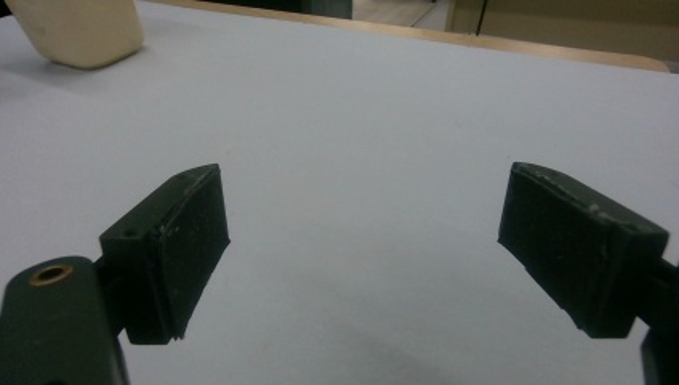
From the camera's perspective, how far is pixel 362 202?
19.9 centimetres

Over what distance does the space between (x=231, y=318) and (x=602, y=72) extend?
37.1 centimetres

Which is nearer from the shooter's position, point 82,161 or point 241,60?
point 82,161

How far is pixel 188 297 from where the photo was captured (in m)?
0.08

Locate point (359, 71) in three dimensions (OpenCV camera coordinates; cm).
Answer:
(2.0, -11.6, 33.3)

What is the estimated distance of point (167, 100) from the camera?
0.30 metres

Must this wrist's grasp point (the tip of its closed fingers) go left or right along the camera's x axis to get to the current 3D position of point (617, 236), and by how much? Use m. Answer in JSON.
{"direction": "right", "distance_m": 0.045}

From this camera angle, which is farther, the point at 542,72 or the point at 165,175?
the point at 542,72

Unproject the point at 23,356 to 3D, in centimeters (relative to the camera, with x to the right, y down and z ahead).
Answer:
(-4.2, 2.2, 4.6)

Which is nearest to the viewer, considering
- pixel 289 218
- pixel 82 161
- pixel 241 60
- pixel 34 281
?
pixel 34 281

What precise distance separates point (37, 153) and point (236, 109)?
0.458 feet

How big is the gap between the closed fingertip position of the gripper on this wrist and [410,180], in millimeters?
106

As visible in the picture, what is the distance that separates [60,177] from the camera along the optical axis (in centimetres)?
22.2

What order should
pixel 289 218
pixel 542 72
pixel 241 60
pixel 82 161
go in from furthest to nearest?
pixel 241 60 > pixel 542 72 > pixel 82 161 > pixel 289 218

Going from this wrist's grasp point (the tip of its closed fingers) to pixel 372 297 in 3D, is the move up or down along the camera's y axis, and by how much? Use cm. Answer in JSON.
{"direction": "down", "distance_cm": 4.0}

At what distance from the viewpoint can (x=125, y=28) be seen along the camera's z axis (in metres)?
0.35

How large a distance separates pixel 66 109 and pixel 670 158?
0.45 m

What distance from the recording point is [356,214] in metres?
0.19

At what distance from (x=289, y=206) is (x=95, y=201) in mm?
116

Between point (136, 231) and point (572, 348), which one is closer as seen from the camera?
point (136, 231)

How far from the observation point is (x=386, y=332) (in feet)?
0.46

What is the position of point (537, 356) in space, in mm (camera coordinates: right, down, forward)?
(76, 63, 132)

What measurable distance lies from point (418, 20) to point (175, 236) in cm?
301.6

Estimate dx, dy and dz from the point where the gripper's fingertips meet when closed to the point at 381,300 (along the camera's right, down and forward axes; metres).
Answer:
(0.010, 0.041, 0.040)

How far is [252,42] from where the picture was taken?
1.301ft

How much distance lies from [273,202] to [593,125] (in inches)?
9.22

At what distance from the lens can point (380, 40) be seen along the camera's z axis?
394 millimetres
